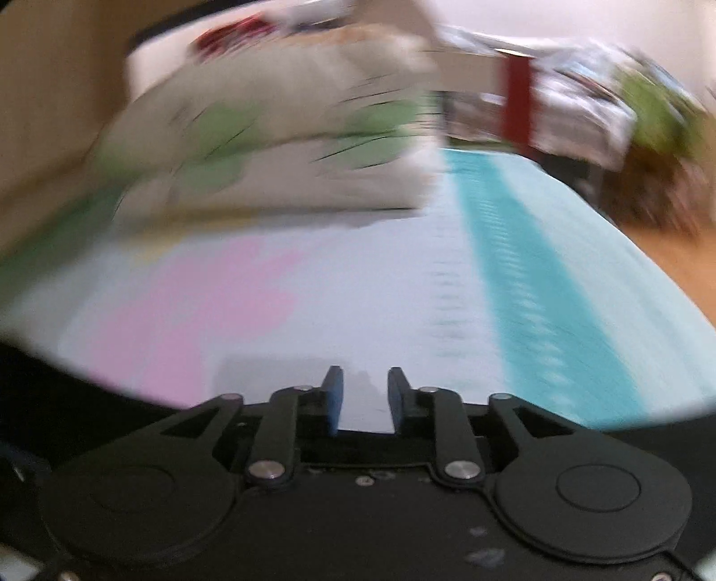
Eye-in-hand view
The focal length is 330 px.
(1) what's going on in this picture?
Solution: a black gripper is facing a bed with a patterned cover and some stacked pillows, with a leafy plant and more furnishings blurred in the background.
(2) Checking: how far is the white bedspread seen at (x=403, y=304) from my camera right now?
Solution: By my estimate, the white bedspread seen at (x=403, y=304) is 268 millimetres from the camera.
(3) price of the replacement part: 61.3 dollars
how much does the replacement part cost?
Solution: 61.3 dollars
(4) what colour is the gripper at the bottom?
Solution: it's black.
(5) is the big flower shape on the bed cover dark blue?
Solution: no, the big flower shape is pink.
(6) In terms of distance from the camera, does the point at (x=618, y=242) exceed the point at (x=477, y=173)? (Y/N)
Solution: N.
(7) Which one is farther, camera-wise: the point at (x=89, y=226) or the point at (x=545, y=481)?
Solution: Of the point at (x=89, y=226) and the point at (x=545, y=481), the one with the larger depth is the point at (x=89, y=226).
